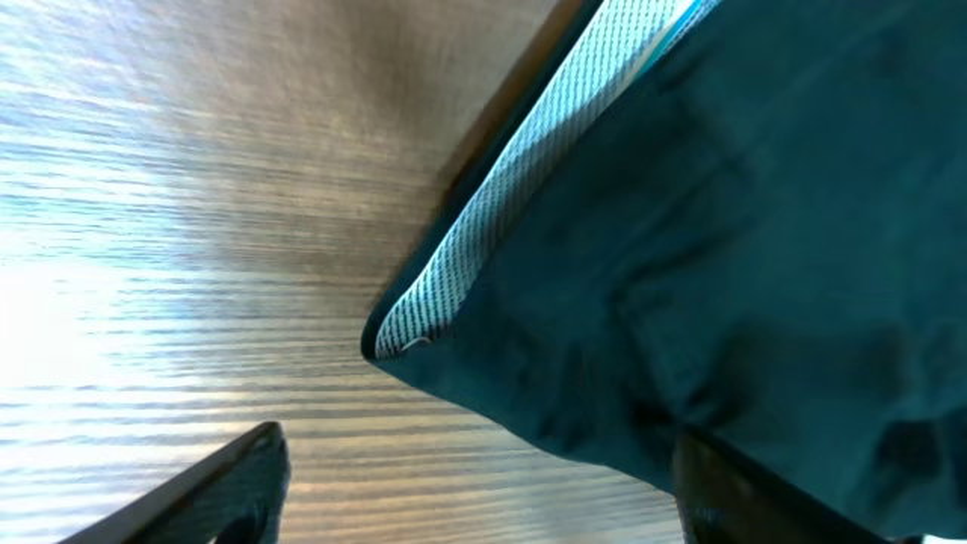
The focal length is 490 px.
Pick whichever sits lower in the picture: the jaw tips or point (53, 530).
point (53, 530)
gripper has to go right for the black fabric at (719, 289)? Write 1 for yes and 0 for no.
1
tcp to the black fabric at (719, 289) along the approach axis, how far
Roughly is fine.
7 centimetres
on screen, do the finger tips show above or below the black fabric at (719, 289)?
below
